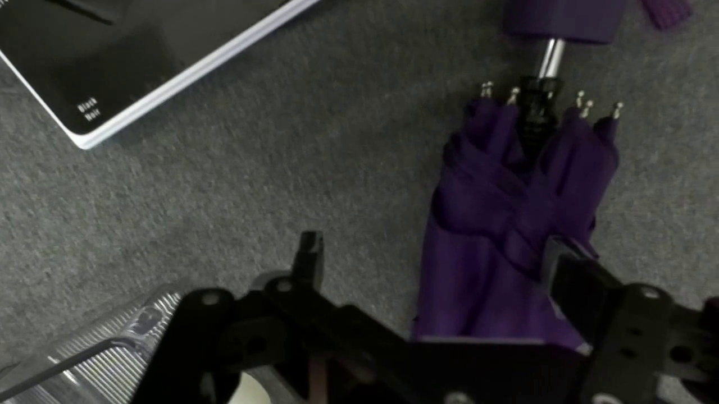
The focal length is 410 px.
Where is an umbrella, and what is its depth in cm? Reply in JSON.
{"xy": [510, 201], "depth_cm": 15.9}
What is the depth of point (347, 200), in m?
0.198
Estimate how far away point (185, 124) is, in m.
0.183
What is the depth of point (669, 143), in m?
0.189
